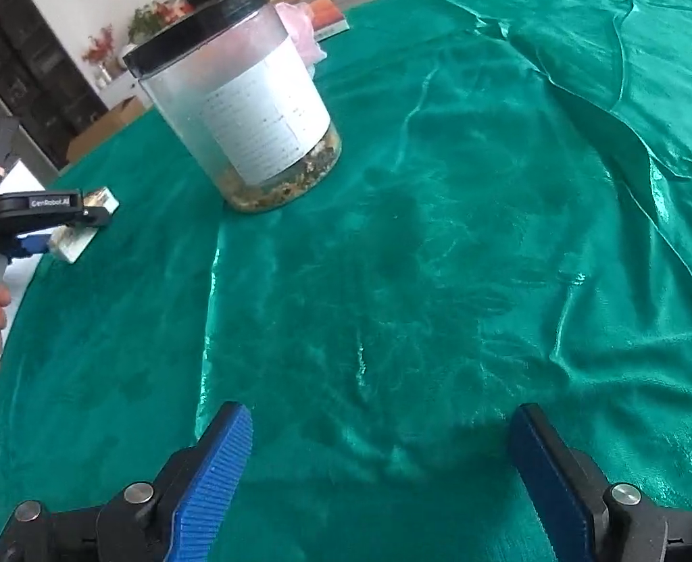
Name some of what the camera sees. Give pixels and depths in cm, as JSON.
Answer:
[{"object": "black lid", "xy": [199, 28], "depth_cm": 14.7}, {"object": "pack", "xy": [74, 247], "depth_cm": 30.8}]

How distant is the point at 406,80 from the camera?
0.824ft

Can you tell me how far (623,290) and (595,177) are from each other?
0.183ft

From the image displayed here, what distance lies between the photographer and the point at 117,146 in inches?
19.18

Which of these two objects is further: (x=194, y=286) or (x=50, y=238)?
(x=50, y=238)

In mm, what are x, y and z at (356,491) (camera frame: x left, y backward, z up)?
(-2, -111, -61)

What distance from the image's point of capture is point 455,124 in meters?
0.20

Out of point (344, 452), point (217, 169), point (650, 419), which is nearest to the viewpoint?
point (650, 419)

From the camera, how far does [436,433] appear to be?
11.2 centimetres

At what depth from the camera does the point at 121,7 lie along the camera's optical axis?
6.627ft

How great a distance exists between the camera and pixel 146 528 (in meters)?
0.06

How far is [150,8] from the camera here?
80.84 inches

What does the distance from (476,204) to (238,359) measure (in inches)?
4.46

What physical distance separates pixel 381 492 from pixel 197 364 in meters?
0.10

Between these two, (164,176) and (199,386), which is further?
(164,176)

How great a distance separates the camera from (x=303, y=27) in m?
0.30

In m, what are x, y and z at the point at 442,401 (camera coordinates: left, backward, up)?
(-0.028, -0.118, -0.036)

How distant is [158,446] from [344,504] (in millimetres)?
88
